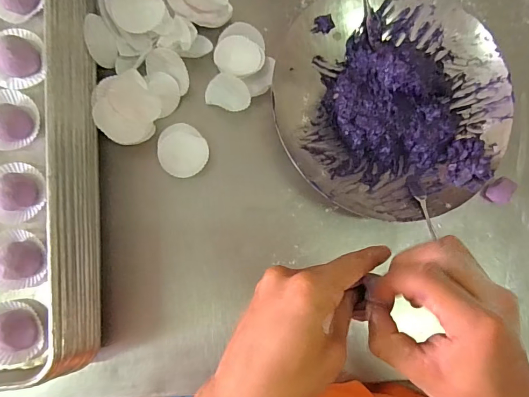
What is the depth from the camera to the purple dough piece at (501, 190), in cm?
56.0
